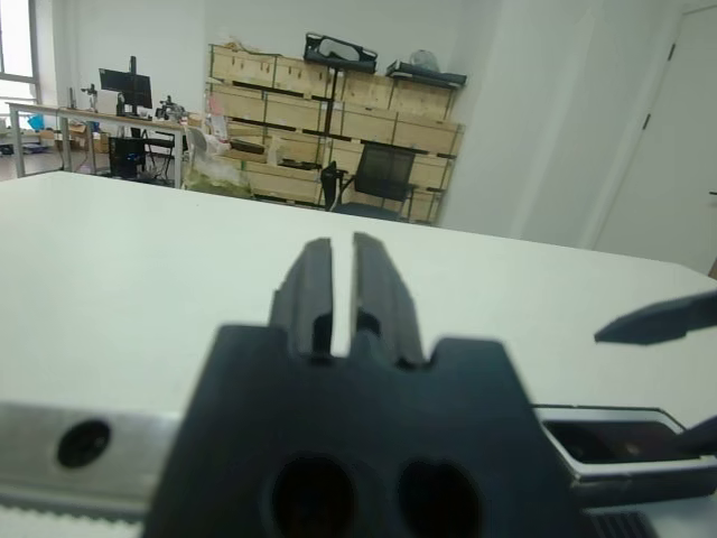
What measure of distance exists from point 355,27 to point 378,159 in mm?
1171

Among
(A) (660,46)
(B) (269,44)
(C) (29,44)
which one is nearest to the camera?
(A) (660,46)

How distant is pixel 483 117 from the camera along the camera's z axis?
7.551 ft

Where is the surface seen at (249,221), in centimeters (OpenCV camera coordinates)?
(-14.2, -7.8, 52.4)

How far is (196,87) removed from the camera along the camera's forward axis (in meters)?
3.017

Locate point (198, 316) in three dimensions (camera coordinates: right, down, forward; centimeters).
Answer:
(-11.1, 3.6, 26.1)

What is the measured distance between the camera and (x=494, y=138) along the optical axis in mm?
2331

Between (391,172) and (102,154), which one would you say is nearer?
(391,172)

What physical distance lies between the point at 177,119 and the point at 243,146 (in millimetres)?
934

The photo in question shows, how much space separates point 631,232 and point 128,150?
415.1cm

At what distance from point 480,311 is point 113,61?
155.77 inches

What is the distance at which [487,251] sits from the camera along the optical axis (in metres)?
0.572

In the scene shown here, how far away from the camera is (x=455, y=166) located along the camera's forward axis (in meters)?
2.511

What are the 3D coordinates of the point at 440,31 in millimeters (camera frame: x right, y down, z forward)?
(809, -1892, 2608)

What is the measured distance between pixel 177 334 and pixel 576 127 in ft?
9.185

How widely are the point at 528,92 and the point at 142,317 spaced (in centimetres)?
272.1

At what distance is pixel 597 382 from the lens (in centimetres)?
26.0

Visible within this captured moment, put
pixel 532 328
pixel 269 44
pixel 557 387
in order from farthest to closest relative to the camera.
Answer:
pixel 269 44 → pixel 532 328 → pixel 557 387

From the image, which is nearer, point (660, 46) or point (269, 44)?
point (660, 46)

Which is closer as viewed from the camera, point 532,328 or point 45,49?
point 532,328

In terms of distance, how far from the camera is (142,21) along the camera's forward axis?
286.6cm

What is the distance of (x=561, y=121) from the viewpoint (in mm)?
2207

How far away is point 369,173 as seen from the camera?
2.391 meters
